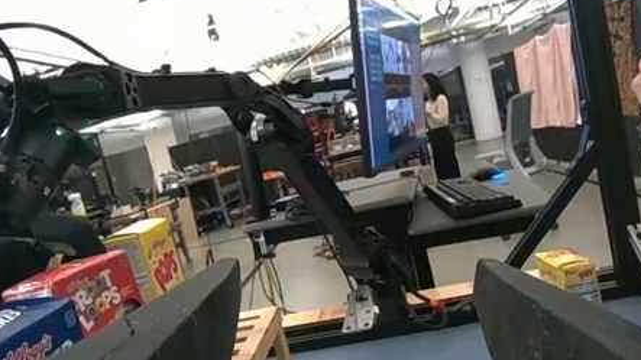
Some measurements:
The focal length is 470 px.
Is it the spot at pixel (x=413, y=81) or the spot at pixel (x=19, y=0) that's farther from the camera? The spot at pixel (x=19, y=0)
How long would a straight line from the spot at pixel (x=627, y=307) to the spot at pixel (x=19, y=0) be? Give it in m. 5.02 m
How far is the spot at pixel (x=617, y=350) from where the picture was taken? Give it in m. 0.06 m
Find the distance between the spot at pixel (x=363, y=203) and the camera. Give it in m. 1.21 m
